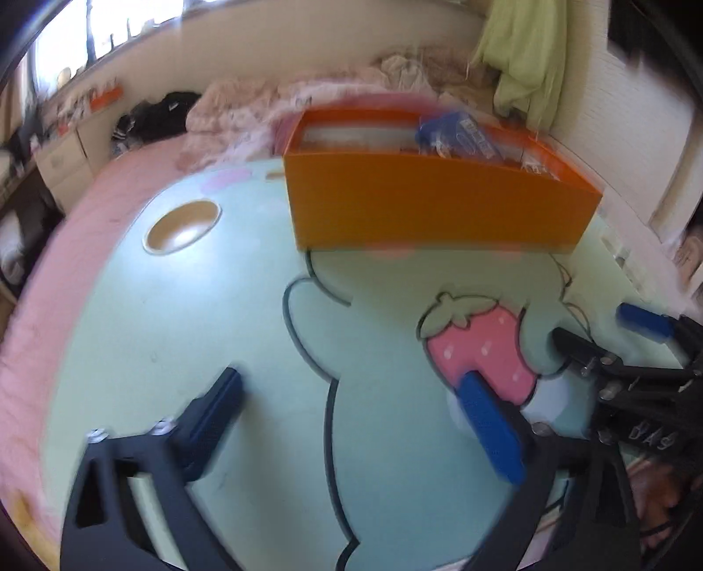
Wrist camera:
**Is the orange box near column 440, row 202 nearer than 7 centimeters to the camera or not? Yes or no?**
no

**Find the green cartoon-print table. Give the pixel, then the depth in centimeters.**
column 176, row 330, 12.3 centimeters

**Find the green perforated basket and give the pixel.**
green perforated basket not found

